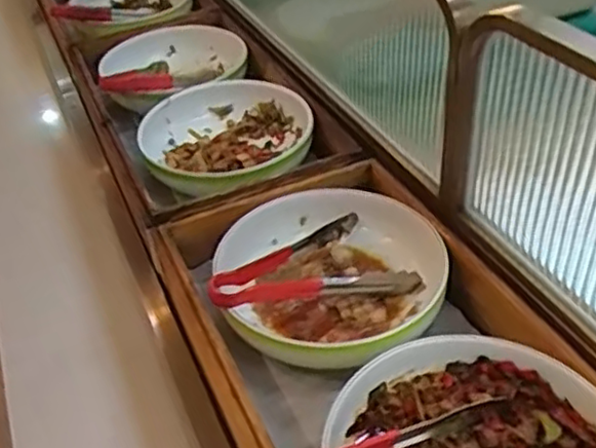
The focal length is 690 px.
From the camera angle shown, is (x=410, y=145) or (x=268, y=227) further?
(x=410, y=145)

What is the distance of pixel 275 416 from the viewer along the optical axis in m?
0.678

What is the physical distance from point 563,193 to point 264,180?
347 mm

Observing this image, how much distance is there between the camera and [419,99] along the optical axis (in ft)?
3.942

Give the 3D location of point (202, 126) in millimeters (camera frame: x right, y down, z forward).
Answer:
(-146, -148, 1058)

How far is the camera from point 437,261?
74.3cm

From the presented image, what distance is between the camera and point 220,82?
107.9 centimetres

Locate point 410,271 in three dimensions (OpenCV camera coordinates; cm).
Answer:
(12.0, 5.1, 74.3)

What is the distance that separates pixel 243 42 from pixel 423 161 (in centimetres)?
37.8

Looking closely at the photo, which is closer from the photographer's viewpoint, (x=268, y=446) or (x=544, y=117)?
(x=268, y=446)

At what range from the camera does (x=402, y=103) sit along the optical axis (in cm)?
119.7

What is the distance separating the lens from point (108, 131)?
39.50 inches

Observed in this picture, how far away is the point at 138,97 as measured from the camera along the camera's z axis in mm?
1041

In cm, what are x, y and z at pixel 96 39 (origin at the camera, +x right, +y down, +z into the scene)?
(-34.9, -31.9, 119.5)

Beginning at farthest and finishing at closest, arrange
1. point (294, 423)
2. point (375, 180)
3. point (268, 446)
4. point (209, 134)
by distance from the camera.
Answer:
point (209, 134) > point (375, 180) > point (294, 423) > point (268, 446)

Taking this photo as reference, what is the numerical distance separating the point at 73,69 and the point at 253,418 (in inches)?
30.34

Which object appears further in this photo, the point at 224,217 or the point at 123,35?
the point at 123,35

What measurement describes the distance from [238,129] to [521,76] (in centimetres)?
49.4

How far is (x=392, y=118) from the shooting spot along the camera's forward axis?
3.955 feet

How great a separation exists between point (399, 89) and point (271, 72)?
0.801 feet

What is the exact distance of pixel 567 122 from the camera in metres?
0.732

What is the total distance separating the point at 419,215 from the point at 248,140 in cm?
36.3

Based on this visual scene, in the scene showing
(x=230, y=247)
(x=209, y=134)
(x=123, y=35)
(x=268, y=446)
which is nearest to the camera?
(x=268, y=446)
